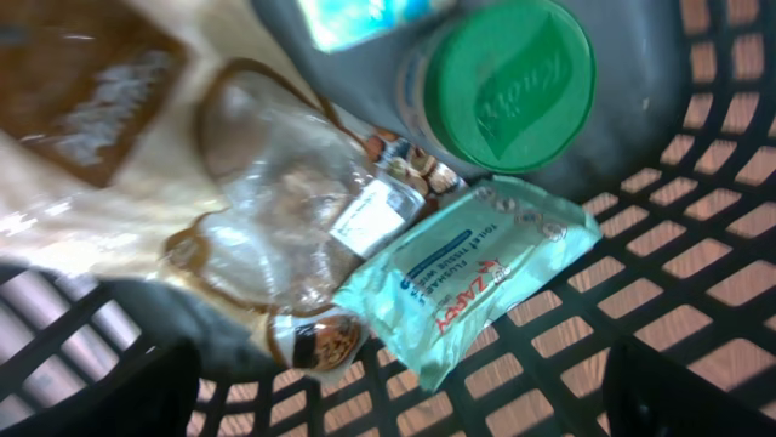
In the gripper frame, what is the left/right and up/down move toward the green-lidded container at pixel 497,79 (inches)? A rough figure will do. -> right 2, then up 2
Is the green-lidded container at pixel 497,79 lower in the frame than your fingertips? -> no
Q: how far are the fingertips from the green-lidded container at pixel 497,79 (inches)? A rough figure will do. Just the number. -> 4
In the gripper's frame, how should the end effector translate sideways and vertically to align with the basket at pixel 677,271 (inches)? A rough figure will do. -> right 5, then down 1
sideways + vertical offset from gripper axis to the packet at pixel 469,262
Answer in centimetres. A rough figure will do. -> right 4, then down 3
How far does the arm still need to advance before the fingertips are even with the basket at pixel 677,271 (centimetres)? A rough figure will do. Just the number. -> 8
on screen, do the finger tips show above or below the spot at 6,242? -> below
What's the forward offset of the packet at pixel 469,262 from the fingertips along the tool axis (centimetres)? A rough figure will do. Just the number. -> 9
